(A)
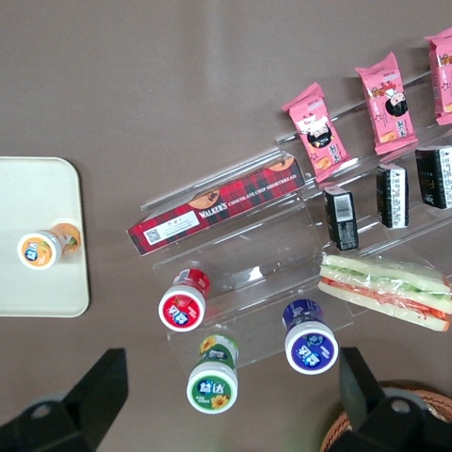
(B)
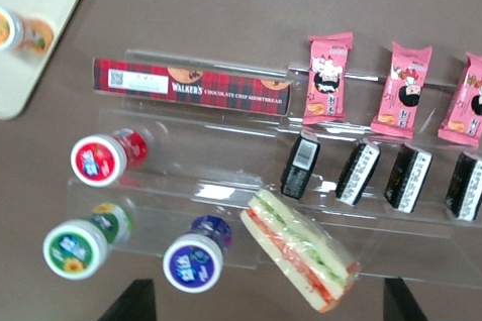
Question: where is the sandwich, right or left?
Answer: right

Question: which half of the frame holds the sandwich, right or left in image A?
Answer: right

